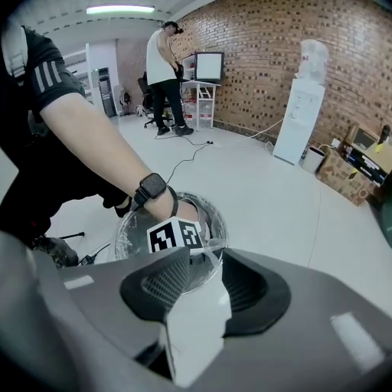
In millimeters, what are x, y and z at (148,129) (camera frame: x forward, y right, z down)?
(1961, -919, -1249)

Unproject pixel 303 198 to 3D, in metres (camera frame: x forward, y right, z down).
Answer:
(0.655, 0.797, 0.027)

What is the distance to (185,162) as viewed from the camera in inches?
40.38

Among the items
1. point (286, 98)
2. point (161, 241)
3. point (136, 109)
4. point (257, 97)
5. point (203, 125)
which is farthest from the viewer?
point (136, 109)

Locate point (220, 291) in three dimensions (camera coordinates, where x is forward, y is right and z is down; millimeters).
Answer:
(366, 87, 367)

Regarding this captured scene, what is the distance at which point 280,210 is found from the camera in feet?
1.988

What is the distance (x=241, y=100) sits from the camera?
1.349 metres

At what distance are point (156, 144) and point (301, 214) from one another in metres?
1.606

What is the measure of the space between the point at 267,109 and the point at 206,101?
96.7cm

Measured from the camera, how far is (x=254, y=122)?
140.3 centimetres

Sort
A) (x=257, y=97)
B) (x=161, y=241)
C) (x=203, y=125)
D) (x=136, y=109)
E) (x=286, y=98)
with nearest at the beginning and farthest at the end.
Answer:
(x=161, y=241), (x=286, y=98), (x=257, y=97), (x=203, y=125), (x=136, y=109)

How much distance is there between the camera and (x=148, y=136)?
1.641 meters

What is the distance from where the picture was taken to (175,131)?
160.6 cm

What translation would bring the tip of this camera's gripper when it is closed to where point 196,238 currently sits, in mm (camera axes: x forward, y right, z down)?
(93, -4, 28)

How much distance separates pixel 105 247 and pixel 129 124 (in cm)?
332.7

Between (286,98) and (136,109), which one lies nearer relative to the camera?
(286,98)

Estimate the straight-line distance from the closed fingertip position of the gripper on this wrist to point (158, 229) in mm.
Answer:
116

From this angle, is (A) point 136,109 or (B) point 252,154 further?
(A) point 136,109

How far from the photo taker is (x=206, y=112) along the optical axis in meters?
1.708

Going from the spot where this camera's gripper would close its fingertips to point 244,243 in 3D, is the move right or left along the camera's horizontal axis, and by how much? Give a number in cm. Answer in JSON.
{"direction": "right", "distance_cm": 22.1}

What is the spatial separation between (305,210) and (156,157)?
134.1 cm

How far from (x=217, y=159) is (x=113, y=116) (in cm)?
690.7

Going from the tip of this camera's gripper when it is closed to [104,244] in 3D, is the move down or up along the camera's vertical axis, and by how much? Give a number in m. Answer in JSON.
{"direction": "down", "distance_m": 0.207}

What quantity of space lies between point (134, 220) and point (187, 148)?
1.116m

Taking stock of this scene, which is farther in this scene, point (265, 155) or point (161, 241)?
point (265, 155)

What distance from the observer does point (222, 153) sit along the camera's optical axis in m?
1.137

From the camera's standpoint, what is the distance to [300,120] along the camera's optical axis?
0.700 m
